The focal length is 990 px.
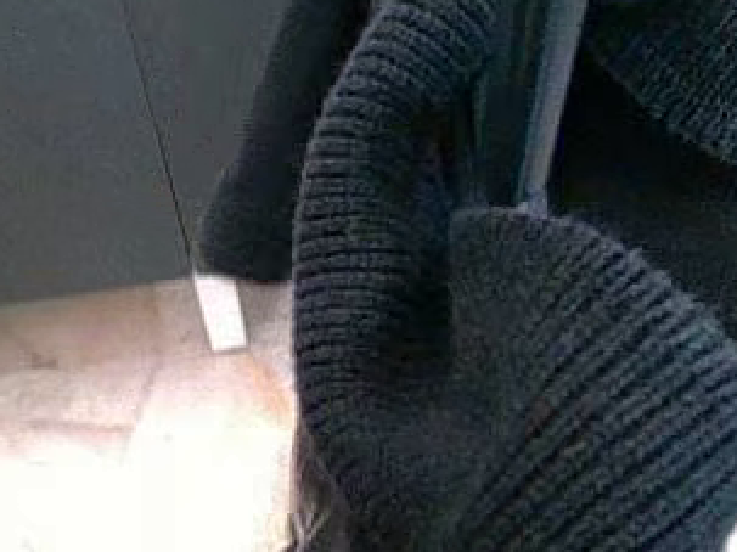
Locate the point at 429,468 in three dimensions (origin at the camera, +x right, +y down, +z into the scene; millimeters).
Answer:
(4, 13, 63)

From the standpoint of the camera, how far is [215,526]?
3.002 feet

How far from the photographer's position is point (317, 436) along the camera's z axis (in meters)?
0.070

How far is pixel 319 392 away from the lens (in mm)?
71

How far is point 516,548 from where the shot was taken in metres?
0.056

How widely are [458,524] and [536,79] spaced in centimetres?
3.3

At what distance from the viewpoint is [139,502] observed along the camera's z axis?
37.01 inches

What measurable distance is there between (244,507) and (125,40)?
470 mm

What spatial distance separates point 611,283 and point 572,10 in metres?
0.022

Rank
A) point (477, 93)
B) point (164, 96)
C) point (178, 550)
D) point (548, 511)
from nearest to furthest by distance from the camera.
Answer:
point (548, 511), point (477, 93), point (164, 96), point (178, 550)

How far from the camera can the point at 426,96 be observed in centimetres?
7.5

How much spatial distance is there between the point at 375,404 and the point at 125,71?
0.628 m

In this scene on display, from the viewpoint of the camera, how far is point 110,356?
1081 millimetres

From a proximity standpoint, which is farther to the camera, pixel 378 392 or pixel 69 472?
pixel 69 472

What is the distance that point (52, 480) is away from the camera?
3.160 feet

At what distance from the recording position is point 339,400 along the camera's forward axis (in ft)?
0.230

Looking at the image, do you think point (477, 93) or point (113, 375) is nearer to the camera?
point (477, 93)

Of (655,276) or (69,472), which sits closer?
(655,276)

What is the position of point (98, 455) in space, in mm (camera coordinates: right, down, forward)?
(-274, 184, 982)

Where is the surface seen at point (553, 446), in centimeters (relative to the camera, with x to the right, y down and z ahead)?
(1.1, 1.0, 5.7)

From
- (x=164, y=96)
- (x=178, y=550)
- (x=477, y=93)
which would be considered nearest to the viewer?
(x=477, y=93)
